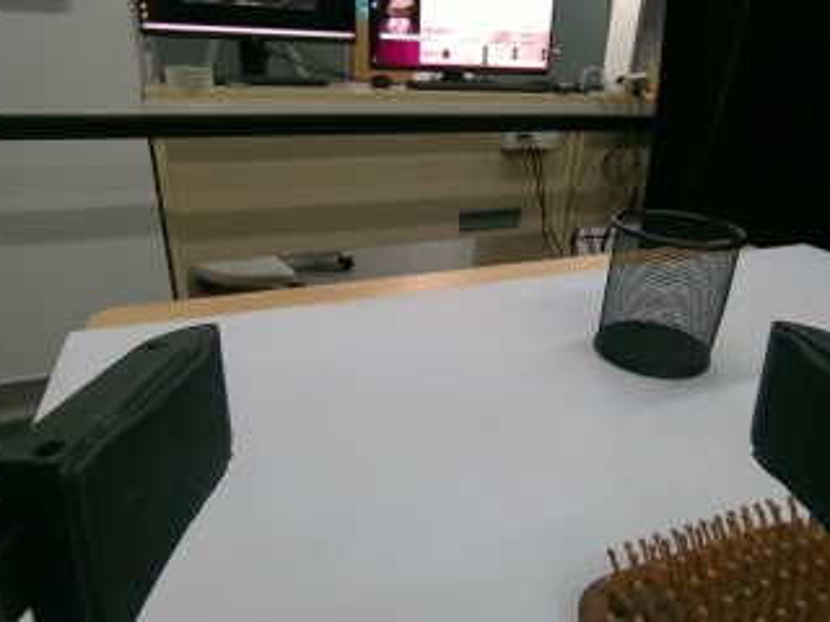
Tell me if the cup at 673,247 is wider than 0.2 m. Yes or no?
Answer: no
